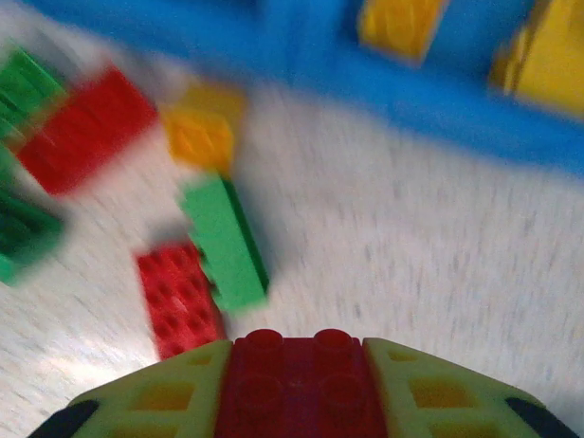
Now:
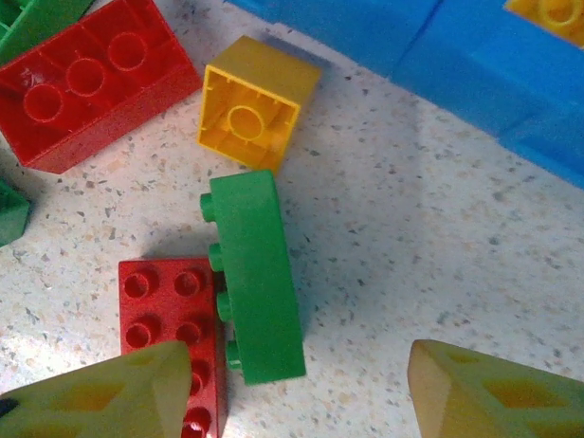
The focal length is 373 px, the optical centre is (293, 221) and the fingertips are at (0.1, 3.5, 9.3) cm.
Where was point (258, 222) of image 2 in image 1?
[221, 208]
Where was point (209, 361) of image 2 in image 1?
[205, 309]
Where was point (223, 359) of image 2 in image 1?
[215, 307]
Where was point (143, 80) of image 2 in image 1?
[123, 128]
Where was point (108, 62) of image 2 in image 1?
[98, 121]
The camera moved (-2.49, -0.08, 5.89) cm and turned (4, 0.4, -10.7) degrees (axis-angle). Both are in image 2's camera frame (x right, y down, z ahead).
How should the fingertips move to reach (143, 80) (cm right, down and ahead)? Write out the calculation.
Same point in image 1: (123, 128)
Lens distortion: small
With the camera's turn undone = (123, 128) rotated by (-4, -0.4, 10.7) degrees = (140, 125)
Disparity in y = 125 - 80 = 45 px
Pixels from centre = 125 - 221 = -96 px
Depth = (focal length * move down - pixels from centre * move ahead) / disparity = (373 * (-0.08) - (-96) * 5.89) / 45 = (-29.84 - (-565.44)) / 45 = 535.6 / 45 = 11.9 cm
Right of the camera = (x - centre x) * depth / focal length = (143 - 293) * 11.9 / 373 = -4.8 cm
Down from the camera = (y - centre y) * depth / focal length = (80 - 221) * 11.9 / 373 = -4.5 cm
Offset = (right, down, depth) - fingertips = (-4.8, -4.5, 11.9) - (0.1, 3.5, 9.3) = (-4.9, -8.0, 2.6) cm
Would closing now pinch that exact spot? no
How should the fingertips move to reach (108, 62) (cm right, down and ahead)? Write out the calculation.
Same point in image 1: (98, 121)
Lens distortion: small
With the camera's turn undone = (98, 121) rotated by (-4, -0.4, 10.7) degrees = (118, 114)
Disparity in y = 114 - 62 = 52 px
Pixels from centre = 114 - 221 = -107 px
Depth = (focal length * move down - pixels from centre * move ahead) / disparity = (373 * (-0.08) - (-107) * 5.89) / 52 = (-29.84 - (-630.23)) / 52 = 600.39 / 52 = 11.5 cm
Right of the camera = (x - centre x) * depth / focal length = (108 - 293) * 11.5 / 373 = -5.7 cm
Down from the camera = (y - centre y) * depth / focal length = (62 - 221) * 11.5 / 373 = -4.9 cm
Offset = (right, down, depth) - fingertips = (-5.7, -4.9, 11.5) - (0.1, 3.5, 9.3) = (-5.8, -8.4, 2.2) cm
Would closing now pinch that exact spot? no
